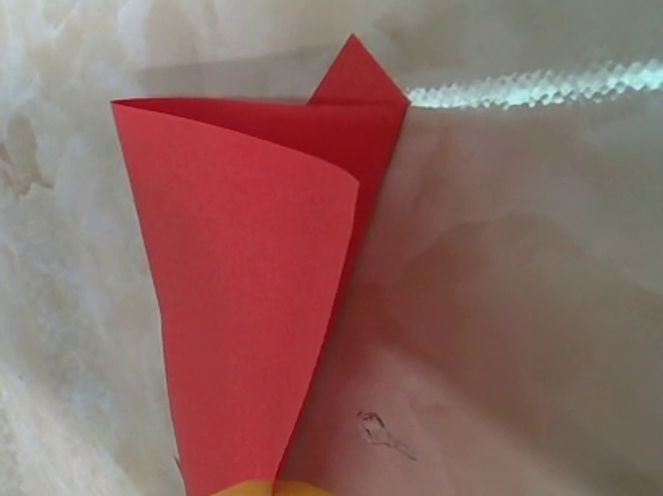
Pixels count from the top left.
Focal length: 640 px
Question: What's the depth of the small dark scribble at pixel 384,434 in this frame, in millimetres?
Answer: I'd estimate 122 mm.

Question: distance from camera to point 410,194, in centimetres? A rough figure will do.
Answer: Looks like 10 cm.

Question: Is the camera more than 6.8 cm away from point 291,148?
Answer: Yep.

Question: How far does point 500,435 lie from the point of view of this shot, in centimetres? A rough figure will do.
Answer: 10 cm.

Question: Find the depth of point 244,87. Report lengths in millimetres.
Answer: The camera is 123 mm from point 244,87.

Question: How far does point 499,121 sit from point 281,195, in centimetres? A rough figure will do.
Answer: Estimated: 4 cm.

